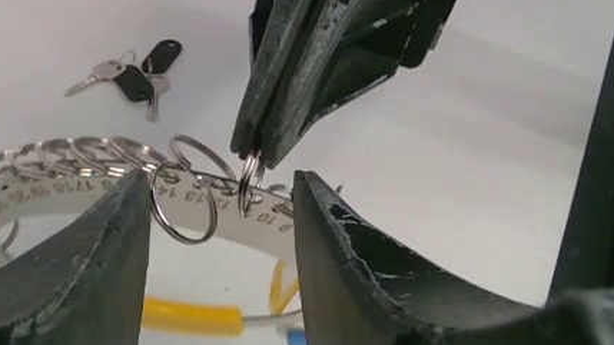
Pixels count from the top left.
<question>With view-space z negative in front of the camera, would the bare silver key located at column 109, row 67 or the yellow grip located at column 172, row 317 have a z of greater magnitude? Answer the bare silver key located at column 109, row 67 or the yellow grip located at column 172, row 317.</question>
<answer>the bare silver key</answer>
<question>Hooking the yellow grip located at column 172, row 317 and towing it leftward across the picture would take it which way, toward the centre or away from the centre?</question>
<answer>away from the centre</answer>
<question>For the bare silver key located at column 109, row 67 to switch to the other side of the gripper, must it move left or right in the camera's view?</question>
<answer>right</answer>
